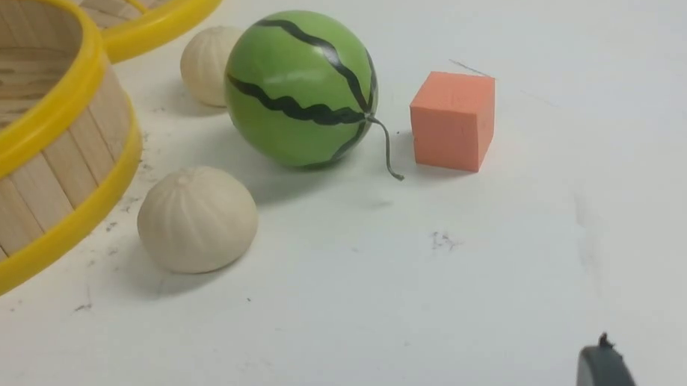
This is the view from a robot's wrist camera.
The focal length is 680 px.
In this image, the depth of the surface at column 316, row 346 is roughly 276 mm.
The distance of the surface at column 7, row 301 from the surface at column 303, row 166 is about 153 mm.
The surface at column 7, row 301 sits 326 mm from the camera.
The distance between the camera and the surface at column 23, row 366 comes out to 295 mm.
Of the surface at column 64, row 39 and the surface at column 303, row 166, the one farther from the camera is the surface at column 64, row 39.
The surface at column 386, row 196 lies at roughly 338 mm from the camera.
